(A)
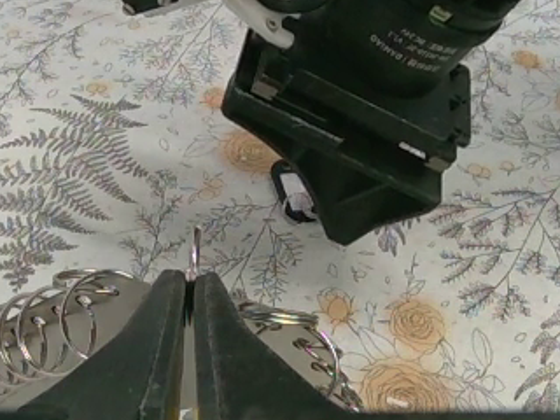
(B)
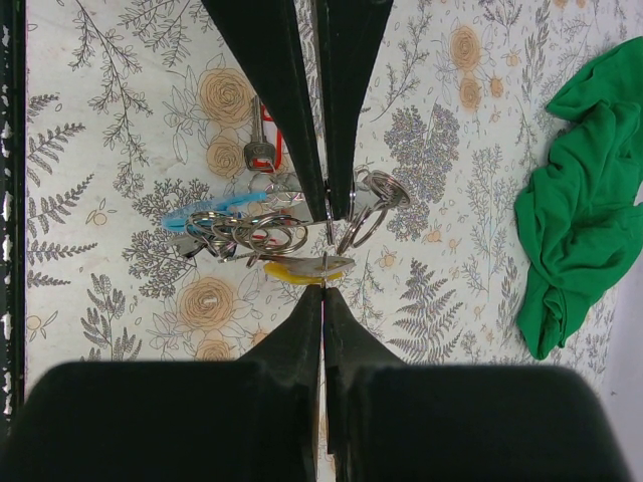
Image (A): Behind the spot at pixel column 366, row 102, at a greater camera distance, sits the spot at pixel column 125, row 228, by 10.0 cm.
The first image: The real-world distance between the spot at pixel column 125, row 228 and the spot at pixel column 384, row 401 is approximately 15.8 cm.
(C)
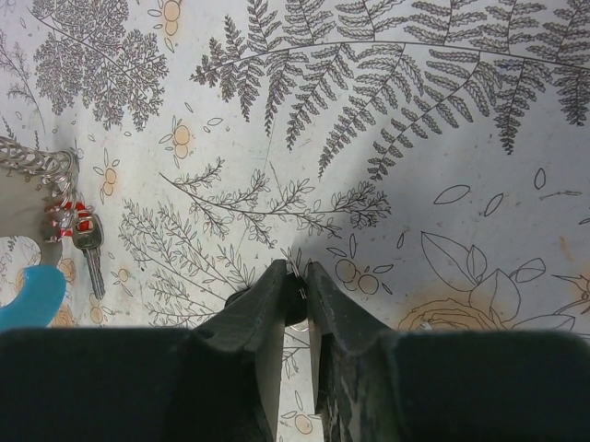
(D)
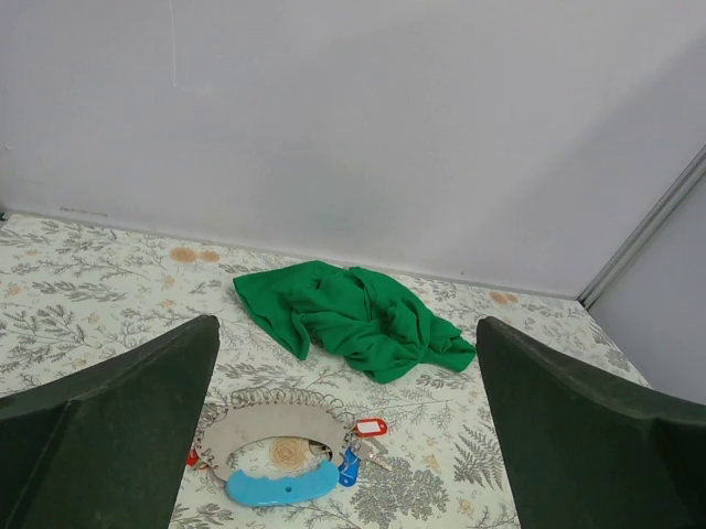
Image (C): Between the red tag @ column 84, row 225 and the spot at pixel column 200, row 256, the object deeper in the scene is the red tag @ column 84, row 225.
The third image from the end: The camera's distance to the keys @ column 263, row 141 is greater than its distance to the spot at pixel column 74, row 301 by 4.2 cm.
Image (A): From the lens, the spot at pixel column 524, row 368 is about 32.3 cm away.
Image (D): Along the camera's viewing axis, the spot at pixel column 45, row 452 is 6.7 cm out.
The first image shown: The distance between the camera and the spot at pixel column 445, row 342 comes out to 32.9 cm.
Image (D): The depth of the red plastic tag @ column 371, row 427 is 52.5 cm.
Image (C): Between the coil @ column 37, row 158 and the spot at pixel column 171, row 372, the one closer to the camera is the spot at pixel column 171, row 372.
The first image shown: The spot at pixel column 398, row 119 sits 26.5 cm from the camera.
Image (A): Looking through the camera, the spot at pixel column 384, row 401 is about 30.6 cm away.
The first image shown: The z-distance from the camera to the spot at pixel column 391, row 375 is 31.5 cm.
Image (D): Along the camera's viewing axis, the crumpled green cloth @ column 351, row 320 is 59.1 cm out.
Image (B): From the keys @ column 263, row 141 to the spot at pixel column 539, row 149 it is 32.4 cm.
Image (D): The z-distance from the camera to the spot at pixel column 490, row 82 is 64.8 cm.
